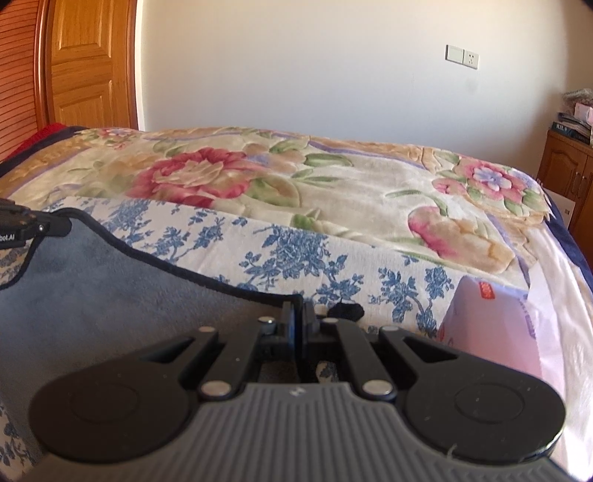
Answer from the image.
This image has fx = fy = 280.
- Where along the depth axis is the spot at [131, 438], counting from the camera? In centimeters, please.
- It's about 3.5 centimeters away.
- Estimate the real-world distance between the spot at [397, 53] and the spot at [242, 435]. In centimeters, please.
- Looks like 138.6 centimeters.
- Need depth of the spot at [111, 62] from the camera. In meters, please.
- Maybe 1.074 meters.
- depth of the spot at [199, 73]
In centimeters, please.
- 126.4 centimeters or so.
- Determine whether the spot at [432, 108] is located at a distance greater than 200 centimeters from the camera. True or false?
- False
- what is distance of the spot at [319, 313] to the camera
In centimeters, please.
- It's 18.7 centimeters away.
